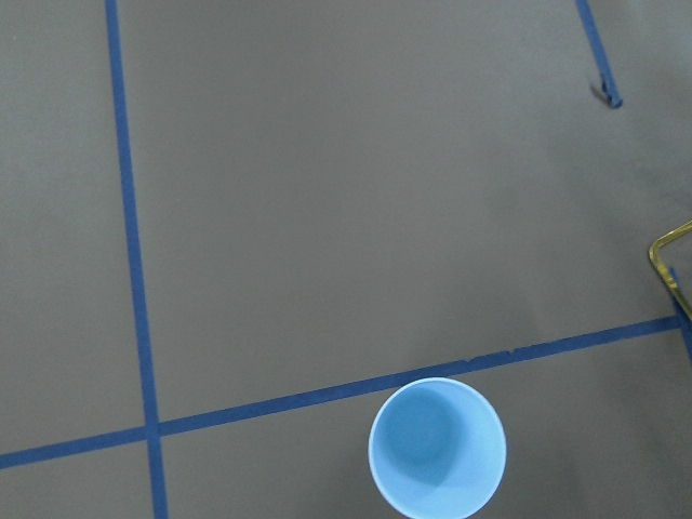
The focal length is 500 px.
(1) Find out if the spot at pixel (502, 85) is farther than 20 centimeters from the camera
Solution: yes
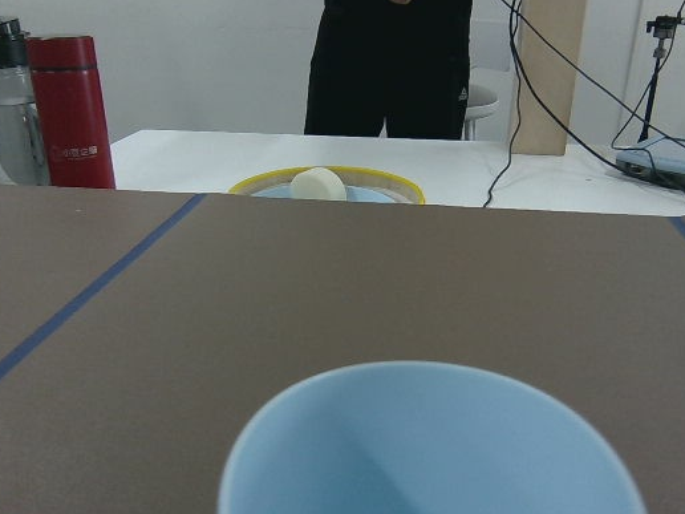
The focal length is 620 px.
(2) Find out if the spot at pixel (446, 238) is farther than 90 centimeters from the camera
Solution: no
